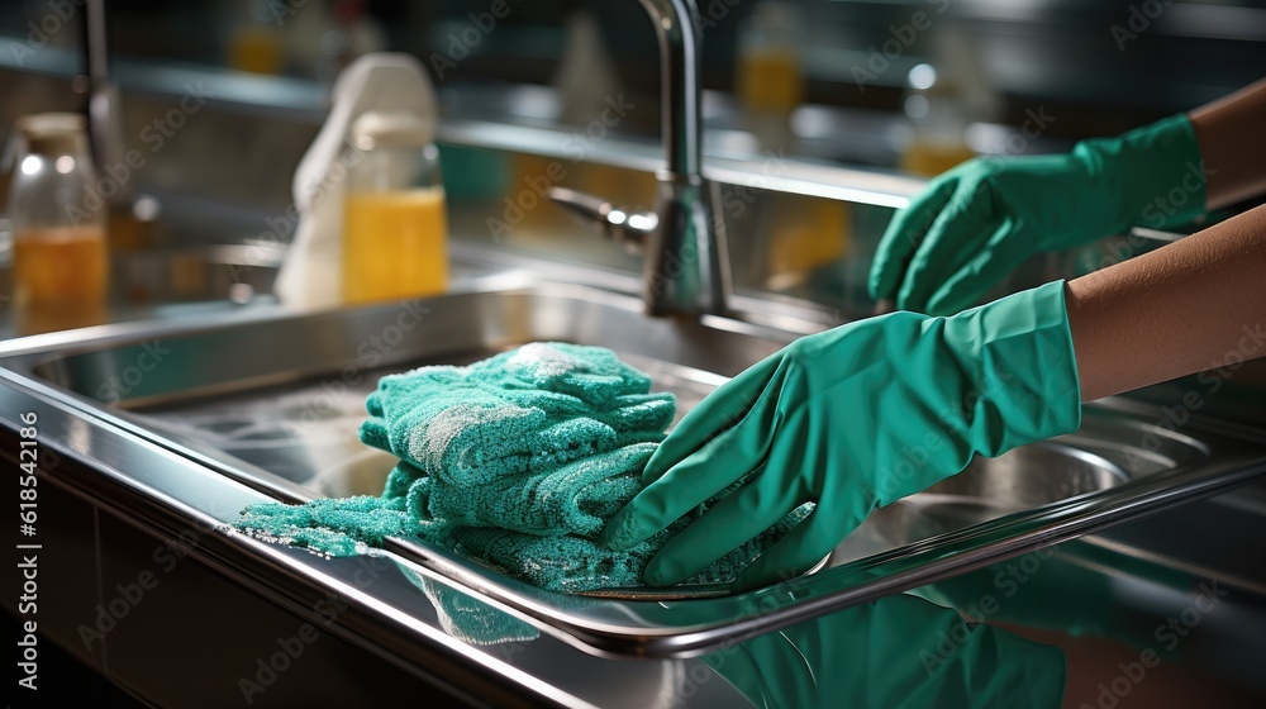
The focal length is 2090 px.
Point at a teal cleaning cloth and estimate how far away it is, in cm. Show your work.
Location: (510, 470)
Edges: (242, 515), (804, 510)
Size in pixels = sqrt((804 - 242)^2 + (515 - 510)^2) = 562 px
Physical size: about 28.1 cm
Distance from the camera = focal length * physical size / size in pixels = 2090 * 28.1 / 562 = 104.5 cm
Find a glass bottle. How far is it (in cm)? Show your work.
Location: (393, 212)
Edges: (393, 113), (395, 298)
Size in pixels = sqrt((395 - 393)^2 + (298 - 113)^2) = 185 px
Physical size: about 14.7 cm
Distance from the camera = focal length * physical size / size in pixels = 2090 * 14.7 / 185 = 166.1 cm
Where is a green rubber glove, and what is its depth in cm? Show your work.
Location: (853, 429)
Edges: (607, 539), (1066, 334)
Size in pixels = sqrt((1066 - 607)^2 + (539 - 334)^2) = 503 px
Physical size: about 24.3 cm
Distance from the camera = focal length * physical size / size in pixels = 2090 * 24.3 / 503 = 101.0 cm
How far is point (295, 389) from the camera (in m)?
1.524
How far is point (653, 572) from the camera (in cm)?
102.0
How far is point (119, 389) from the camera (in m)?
1.460
